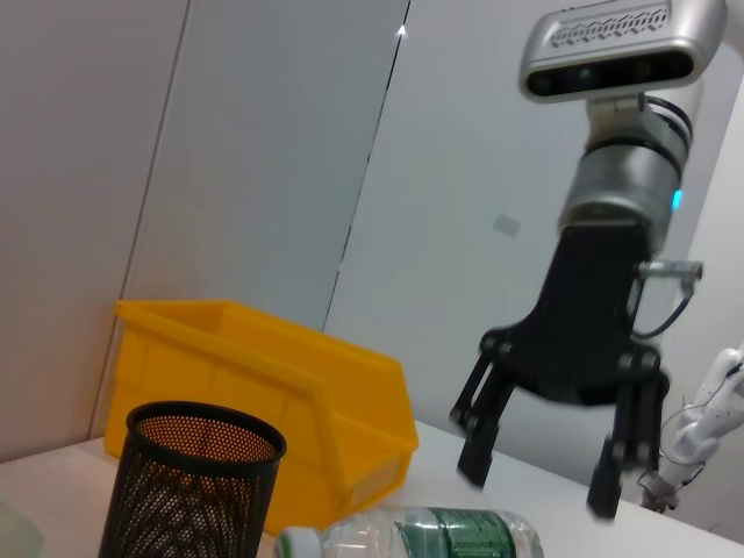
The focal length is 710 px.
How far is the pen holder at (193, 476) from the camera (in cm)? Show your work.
Actual size ≈ 7.4 cm
Edges: (118, 473), (268, 504)
Size in the image = √((268 - 118)² + (504 - 473)²) = 153 px
Distance = focal length × actual size / size in the image = 710 × 7.4 / 153 = 34.3 cm
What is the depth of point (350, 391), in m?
0.594
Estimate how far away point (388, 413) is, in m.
0.581
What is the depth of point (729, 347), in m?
2.271
